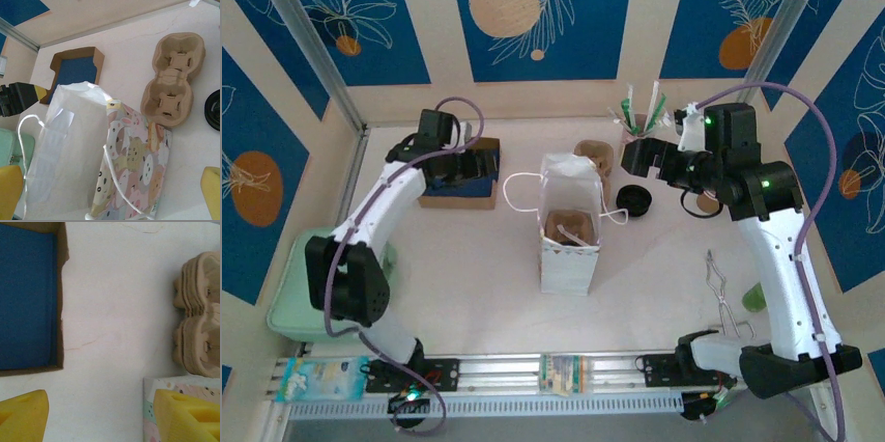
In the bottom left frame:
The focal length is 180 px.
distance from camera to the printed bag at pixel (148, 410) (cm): 29.7
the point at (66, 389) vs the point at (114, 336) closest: point at (66, 389)
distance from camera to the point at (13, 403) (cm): 7.3
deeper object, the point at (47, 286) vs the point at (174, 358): point at (174, 358)
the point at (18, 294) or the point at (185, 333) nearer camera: point at (18, 294)
